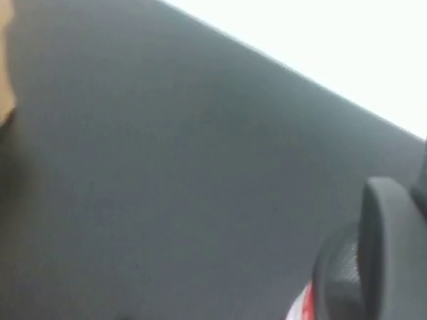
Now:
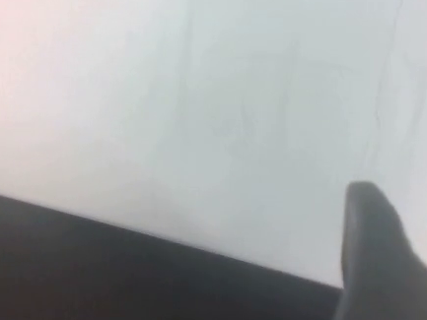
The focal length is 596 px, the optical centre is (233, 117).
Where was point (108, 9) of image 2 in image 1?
out of view
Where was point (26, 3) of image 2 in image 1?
out of view
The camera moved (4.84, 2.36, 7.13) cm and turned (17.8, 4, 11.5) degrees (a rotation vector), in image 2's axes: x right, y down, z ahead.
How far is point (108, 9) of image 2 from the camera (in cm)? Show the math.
Match in image 1: out of view, so can't triangulate
Estimated depth ≈ 35.3 cm
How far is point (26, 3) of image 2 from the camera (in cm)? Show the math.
Match in image 1: out of view, so can't triangulate
Estimated depth ≈ 37.0 cm
